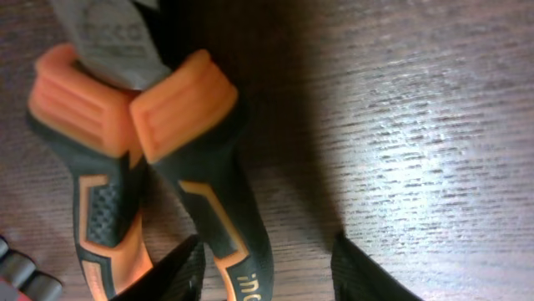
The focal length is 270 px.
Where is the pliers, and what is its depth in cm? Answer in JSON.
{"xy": [136, 107], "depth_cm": 4.8}
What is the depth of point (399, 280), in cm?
10.7
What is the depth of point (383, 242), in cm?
9.4
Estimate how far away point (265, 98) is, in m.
0.07
